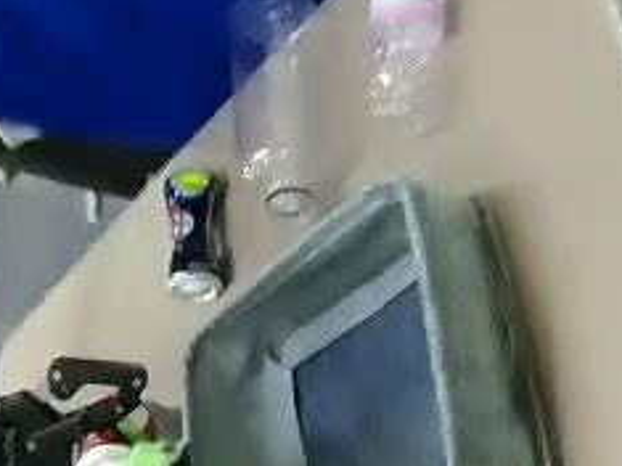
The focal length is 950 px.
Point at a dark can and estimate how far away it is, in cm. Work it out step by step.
Pixel: (194, 186)
Opposite edges: (194, 170), (197, 300)
Size in the image = sqrt((197 - 194)^2 + (300 - 170)^2) = 130 px
Actual size ≈ 12.9 cm
Depth = focal length * actual size / size in the image = 950 * 12.9 / 130 = 94.3 cm
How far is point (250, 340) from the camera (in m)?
0.756
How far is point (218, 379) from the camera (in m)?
0.745
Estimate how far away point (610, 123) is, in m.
0.581
